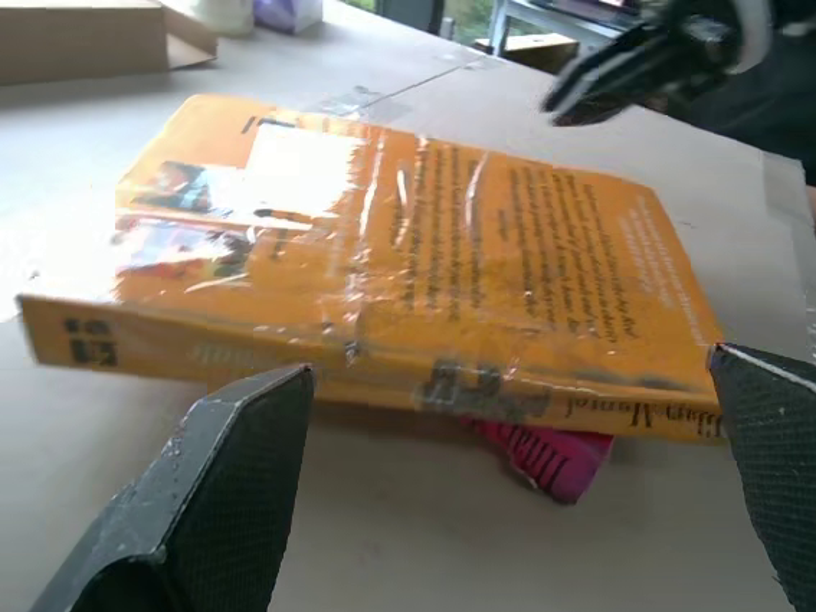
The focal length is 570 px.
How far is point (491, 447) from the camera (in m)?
0.190
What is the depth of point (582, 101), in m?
0.296
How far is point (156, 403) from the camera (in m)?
0.169
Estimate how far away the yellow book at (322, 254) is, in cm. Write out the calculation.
Physical span ~ 20.8 cm
Opposite edges: (115, 227), (707, 305)
Apparent span = sqrt((707 - 115)**2 + (305 - 227)**2) = 597 px
Distance from the camera = focal length * physical span / apparent span = 570 * 20.8 / 597 = 19.9 cm
